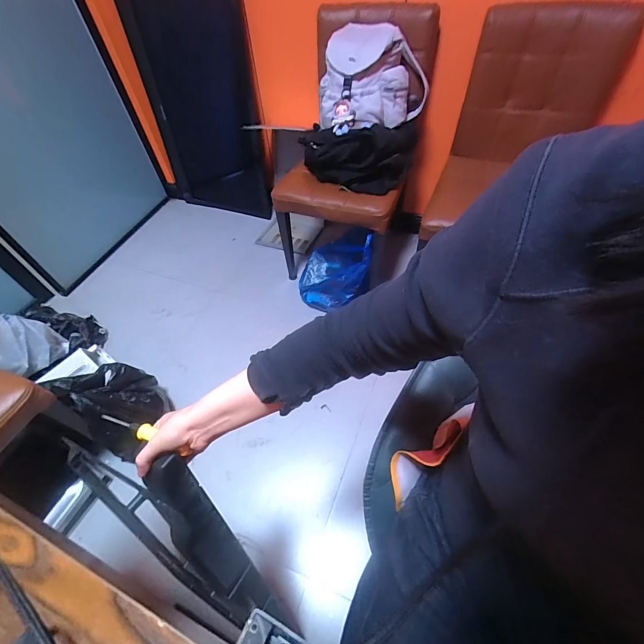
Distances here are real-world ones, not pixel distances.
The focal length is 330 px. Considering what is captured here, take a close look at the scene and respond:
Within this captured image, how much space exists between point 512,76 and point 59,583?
126.8 centimetres

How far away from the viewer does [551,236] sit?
0.513 ft

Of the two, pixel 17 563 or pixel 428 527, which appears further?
pixel 428 527

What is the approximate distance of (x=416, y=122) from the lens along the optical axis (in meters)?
1.037

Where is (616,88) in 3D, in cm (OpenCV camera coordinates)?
(81.4, -64.4, 89.9)

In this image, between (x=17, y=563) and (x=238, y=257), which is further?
(x=238, y=257)

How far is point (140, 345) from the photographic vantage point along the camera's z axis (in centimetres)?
128.0

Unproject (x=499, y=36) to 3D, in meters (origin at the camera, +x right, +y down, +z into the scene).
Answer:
(0.428, -0.688, 0.783)

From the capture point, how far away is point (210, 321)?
1358 mm

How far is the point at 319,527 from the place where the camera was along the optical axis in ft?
3.007

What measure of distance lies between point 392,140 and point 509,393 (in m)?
0.991

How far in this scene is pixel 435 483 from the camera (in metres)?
0.466

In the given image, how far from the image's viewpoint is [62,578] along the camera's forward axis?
0.260 meters

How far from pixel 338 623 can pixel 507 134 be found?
137.0 cm

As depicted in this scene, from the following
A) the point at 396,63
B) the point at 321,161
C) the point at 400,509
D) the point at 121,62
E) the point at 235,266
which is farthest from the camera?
the point at 121,62

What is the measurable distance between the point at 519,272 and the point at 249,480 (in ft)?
3.236

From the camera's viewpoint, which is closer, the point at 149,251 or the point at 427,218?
the point at 427,218

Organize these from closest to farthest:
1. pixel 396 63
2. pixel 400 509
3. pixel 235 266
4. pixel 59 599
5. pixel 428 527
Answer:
pixel 59 599
pixel 428 527
pixel 400 509
pixel 396 63
pixel 235 266

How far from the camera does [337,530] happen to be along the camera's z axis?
2.990ft

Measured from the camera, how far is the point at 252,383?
1.238 ft

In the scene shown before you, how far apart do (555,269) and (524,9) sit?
0.955 m

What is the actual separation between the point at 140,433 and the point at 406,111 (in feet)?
3.509

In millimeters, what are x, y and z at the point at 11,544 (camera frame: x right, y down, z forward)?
(-262, 187, 274)
